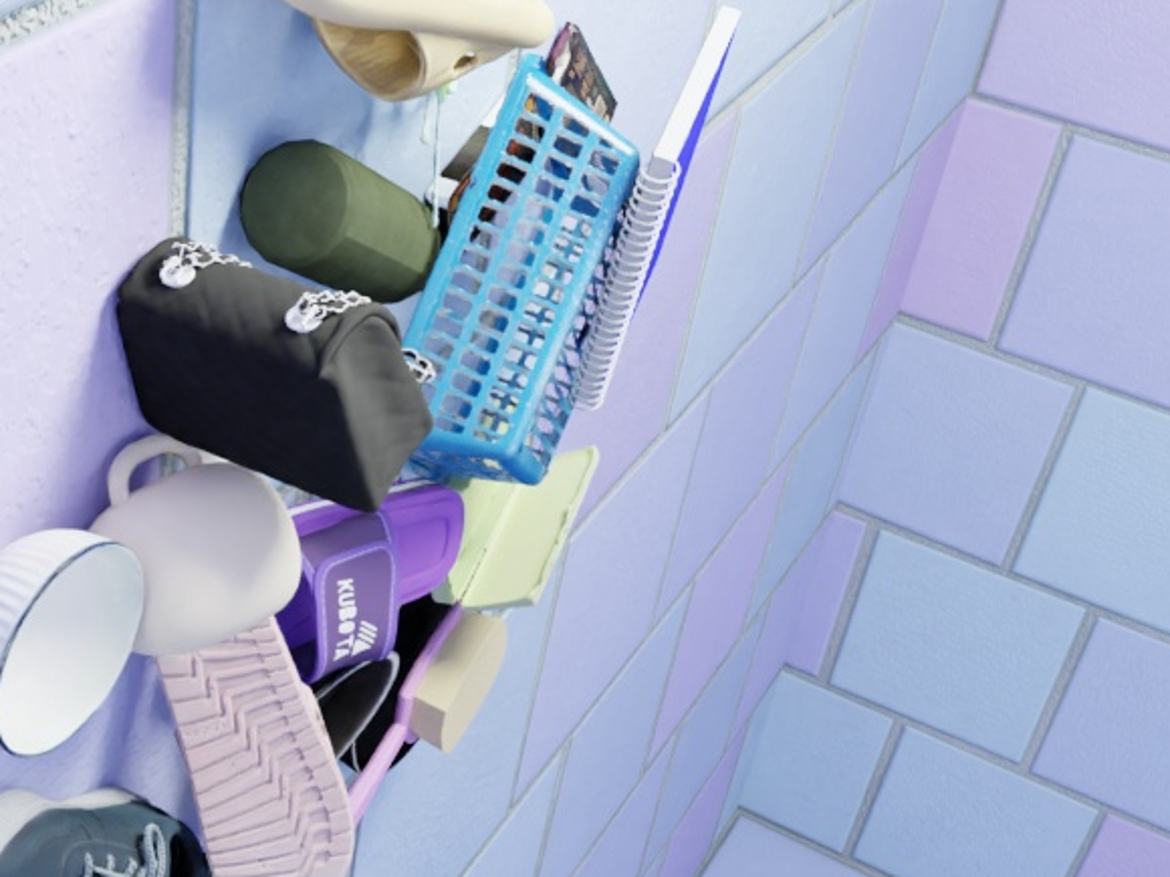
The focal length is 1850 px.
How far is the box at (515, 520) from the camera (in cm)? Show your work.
Opposite edges: (434, 595), (597, 452)
True span ≈ 17.1 cm
Span in pixels = sqrt((597 - 434)^2 + (595 - 452)^2) = 217 px
Depth = focal length * true span / span in pixels = 1850 * 17.1 / 217 = 145.8 cm
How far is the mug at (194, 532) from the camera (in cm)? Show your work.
Opposite edges: (155, 434), (232, 639)
True span ≈ 12.0 cm
Span in pixels = sqrt((232 - 155)^2 + (639 - 434)^2) = 219 px
Depth = focal length * true span / span in pixels = 1850 * 12.0 / 219 = 101.4 cm
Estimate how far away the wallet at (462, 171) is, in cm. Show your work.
Opposite edges: (502, 102), (439, 237)
True span ≈ 10.2 cm
Span in pixels = sqrt((502 - 439)^2 + (237 - 102)^2) = 149 px
Depth = focal length * true span / span in pixels = 1850 * 10.2 / 149 = 126.6 cm
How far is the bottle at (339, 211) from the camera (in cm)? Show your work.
Opposite edges: (244, 178), (435, 259)
True span ≈ 12.2 cm
Span in pixels = sqrt((435 - 244)^2 + (259 - 178)^2) = 207 px
Depth = focal length * true span / span in pixels = 1850 * 12.2 / 207 = 109.0 cm
